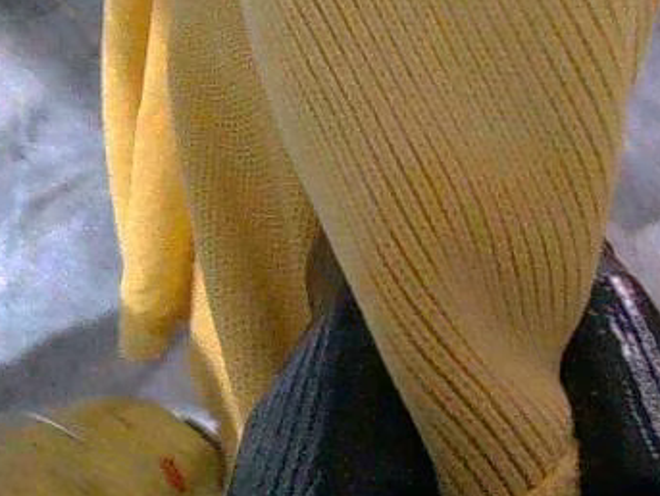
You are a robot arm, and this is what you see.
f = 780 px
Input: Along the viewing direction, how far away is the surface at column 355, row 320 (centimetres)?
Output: 6.6 cm
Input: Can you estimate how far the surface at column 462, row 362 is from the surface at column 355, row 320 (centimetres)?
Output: 1.0 cm
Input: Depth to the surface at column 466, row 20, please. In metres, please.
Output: 0.059 m
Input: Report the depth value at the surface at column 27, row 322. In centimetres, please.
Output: 81.3 cm
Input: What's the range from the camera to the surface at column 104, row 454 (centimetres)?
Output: 26.8 cm
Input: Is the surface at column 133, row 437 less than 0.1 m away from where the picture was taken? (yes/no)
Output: No
